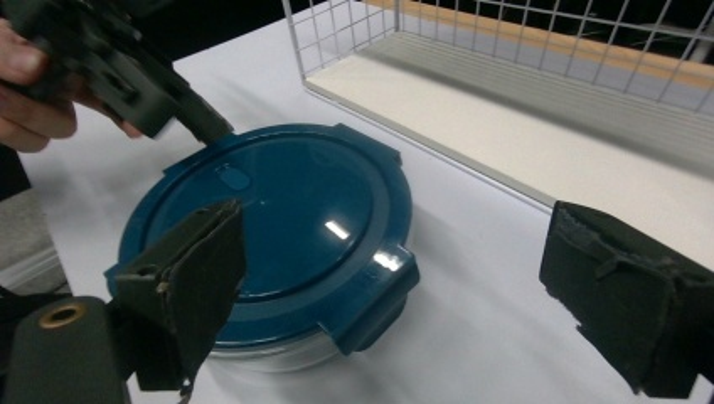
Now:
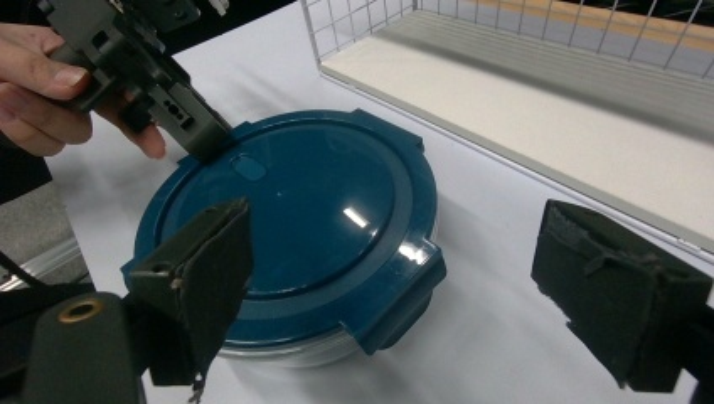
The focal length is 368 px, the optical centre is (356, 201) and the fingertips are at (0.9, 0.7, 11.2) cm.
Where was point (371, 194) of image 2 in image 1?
[350, 204]
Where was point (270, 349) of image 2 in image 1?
[250, 349]
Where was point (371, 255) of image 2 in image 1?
[348, 260]
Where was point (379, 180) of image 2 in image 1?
[359, 192]
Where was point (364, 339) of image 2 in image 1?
[341, 339]
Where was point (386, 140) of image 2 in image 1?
[366, 153]
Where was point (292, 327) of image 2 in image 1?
[272, 328]
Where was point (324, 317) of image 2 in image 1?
[303, 319]
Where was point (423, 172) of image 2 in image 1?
[400, 184]
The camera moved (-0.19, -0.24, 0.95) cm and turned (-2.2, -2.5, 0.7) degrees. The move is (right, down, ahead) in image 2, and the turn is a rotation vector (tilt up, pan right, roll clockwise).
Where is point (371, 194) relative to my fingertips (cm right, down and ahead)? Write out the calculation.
Same point in image 1: (350, 204)
Lens distortion: small
Without the rotation = (350, 204) rotated by (2.2, 2.5, -0.7) degrees = (366, 190)
Parallax in x = 366 - 371 = -5 px, too small to triangulate
Estimated depth: about 17.0 cm
Right of the camera = (x - centre x) * depth / focal length = (371 - 356) * 17.0 / 368 = 0.7 cm
Down from the camera = (y - centre y) * depth / focal length = (194 - 201) * 17.0 / 368 = -0.3 cm
From the fingertips = (right, down, depth) - fingertips = (0.7, -0.3, 17.0) - (0.9, 0.7, 11.2) = (-0.2, -1.0, 5.8) cm
Between the fingers? no
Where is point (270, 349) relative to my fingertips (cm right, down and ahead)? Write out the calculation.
Same point in image 1: (250, 349)
Lens distortion: small
Without the rotation = (250, 349) rotated by (2.2, 2.5, -0.7) degrees = (270, 332)
Parallax in y = 332 - 349 = -17 px
Pixels from centre = 332 - 201 = 131 px
Depth = (focal length * move down - pixels from centre * move ahead) / parallax = (368 * (-0.24) - 131 * 0.95) / (-17) = (-88.32 - 124.45) / (-17) = -212.77 / (-17) = 12.5 cm
Right of the camera = (x - centre x) * depth / focal length = (270 - 356) * 12.5 / 368 = -2.9 cm
Down from the camera = (y - centre y) * depth / focal length = (349 - 201) * 12.5 / 368 = 5.0 cm
From the fingertips = (right, down, depth) - fingertips = (-2.9, 5.0, 12.5) - (0.9, 0.7, 11.2) = (-3.8, 4.3, 1.3) cm
Between the fingers? no
